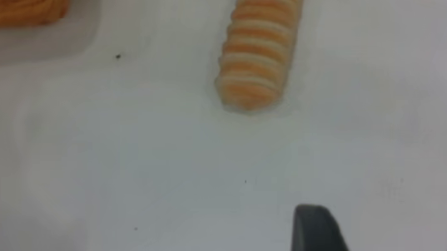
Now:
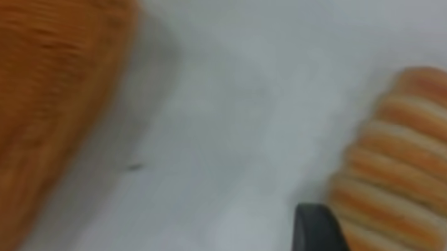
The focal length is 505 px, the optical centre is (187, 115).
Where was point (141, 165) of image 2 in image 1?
[127, 54]
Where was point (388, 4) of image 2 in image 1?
out of view
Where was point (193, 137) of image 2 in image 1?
[155, 34]
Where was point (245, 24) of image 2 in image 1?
out of view
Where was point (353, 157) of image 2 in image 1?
[242, 9]
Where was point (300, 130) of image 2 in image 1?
[216, 18]
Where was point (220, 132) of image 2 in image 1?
[170, 28]
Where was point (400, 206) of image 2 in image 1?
[268, 23]
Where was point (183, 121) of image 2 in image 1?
[148, 27]
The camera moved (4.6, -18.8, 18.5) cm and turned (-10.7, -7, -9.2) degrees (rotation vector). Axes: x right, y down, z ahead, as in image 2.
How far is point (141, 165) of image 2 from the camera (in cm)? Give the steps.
Same point in image 1: (127, 54)
Lens distortion: small
With the camera's turn undone = (127, 54) rotated by (10.7, 7, 9.2) degrees = (206, -48)
Disparity in y = -48 − 165 = -213 px
Pixels from centre = -48 − 115 = -163 px
Depth = (focal length × move down − pixels from centre × move ahead) / disparity = (505 × (-18.8) − (-163) × 18.5) / (-213) = (-9494 − (-3015.5)) / (-213) = -6478.5 / (-213) = 30.4 cm
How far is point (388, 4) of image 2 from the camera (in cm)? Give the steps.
Same point in image 1: out of view, so can't triangulate
Estimated depth ≈ 30.5 cm
